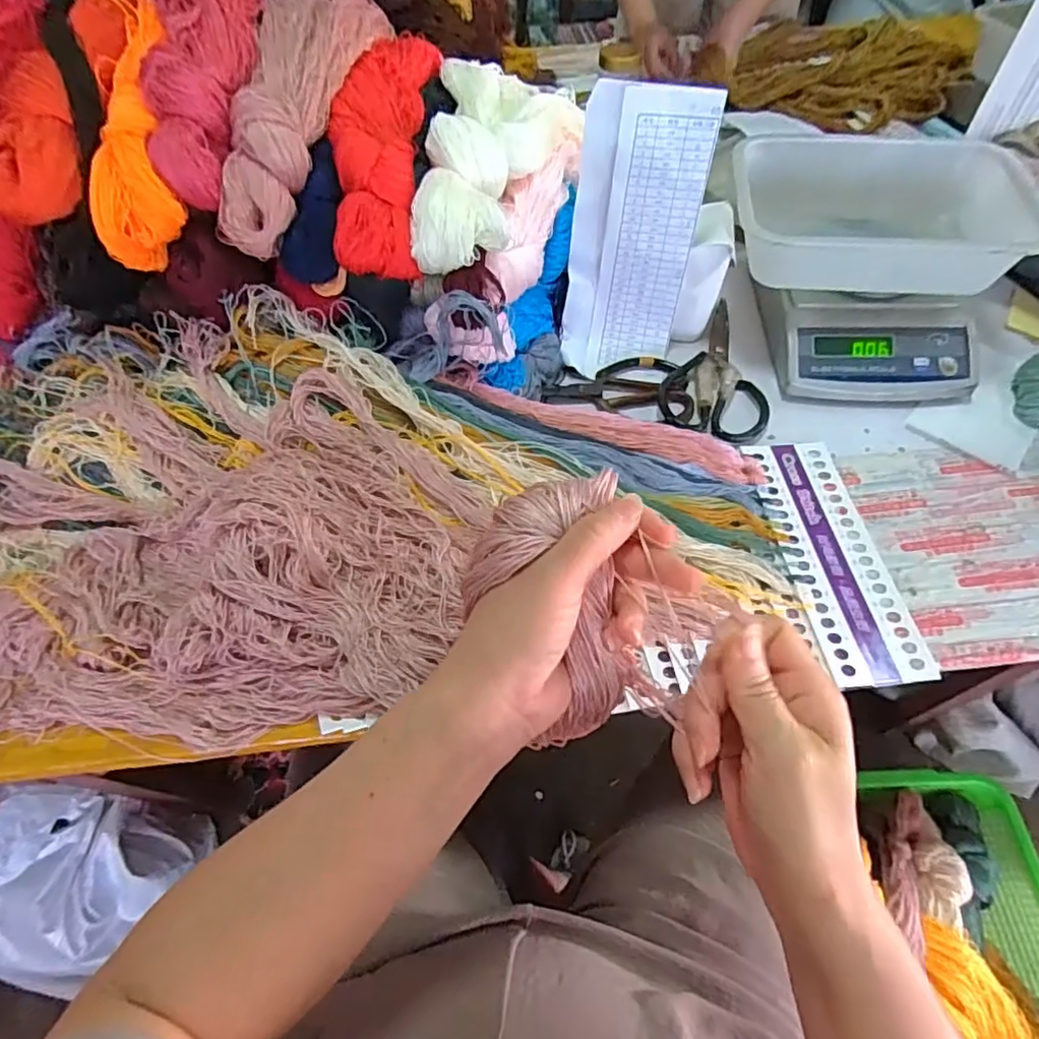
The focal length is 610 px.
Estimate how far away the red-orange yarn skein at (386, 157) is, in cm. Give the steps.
Opposite edges: (390, 38), (366, 274)
Actual size ≈ 22.8 cm
Size in the image = √((390 - 366)² + (274 - 38)²) = 237 px
Distance from the camera = focal length × actual size / size in the image = 610 × 22.8 / 237 = 58.7 cm
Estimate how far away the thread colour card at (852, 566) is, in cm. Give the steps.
Opposite edges: (764, 446), (886, 687)
Actual size ≈ 23.8 cm
Size in the image = √((886 - 764)² + (687 - 446)²) = 270 px
Distance from the camera = focal length × actual size / size in the image = 610 × 23.8 / 270 = 53.8 cm
